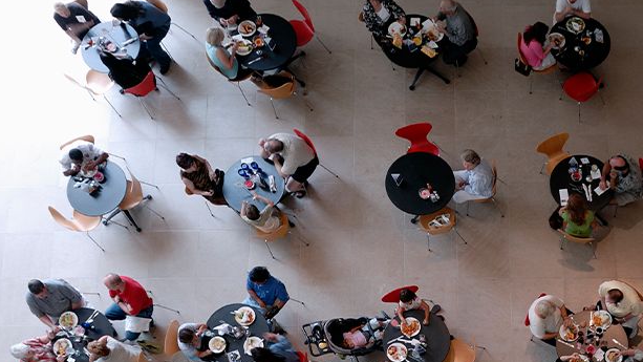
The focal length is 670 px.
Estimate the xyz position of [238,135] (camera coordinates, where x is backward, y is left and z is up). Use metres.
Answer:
(-9.68, 1.20, 0.65)

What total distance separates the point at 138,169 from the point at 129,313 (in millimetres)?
2269

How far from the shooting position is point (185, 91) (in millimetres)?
10028

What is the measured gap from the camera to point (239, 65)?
364 inches

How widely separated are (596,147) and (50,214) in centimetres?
751

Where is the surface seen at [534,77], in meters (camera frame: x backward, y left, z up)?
(-9.58, -3.04, 1.48)

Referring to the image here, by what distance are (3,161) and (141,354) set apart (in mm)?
3854

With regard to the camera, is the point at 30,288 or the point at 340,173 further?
the point at 340,173

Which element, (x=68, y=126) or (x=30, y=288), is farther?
(x=68, y=126)

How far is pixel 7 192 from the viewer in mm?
9620

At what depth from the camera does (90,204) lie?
864cm

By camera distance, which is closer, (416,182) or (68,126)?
(416,182)

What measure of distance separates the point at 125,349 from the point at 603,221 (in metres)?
6.20

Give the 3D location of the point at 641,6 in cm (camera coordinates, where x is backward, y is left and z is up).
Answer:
(-976, -467, 254)

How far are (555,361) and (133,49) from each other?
6926mm

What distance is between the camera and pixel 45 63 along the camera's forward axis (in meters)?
10.3

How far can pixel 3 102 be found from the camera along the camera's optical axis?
33.1 ft

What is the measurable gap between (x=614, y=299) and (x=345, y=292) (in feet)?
10.6

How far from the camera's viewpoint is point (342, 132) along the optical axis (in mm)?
9575

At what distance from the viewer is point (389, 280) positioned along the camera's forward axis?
28.8 ft

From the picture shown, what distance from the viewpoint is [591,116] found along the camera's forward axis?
30.4 ft
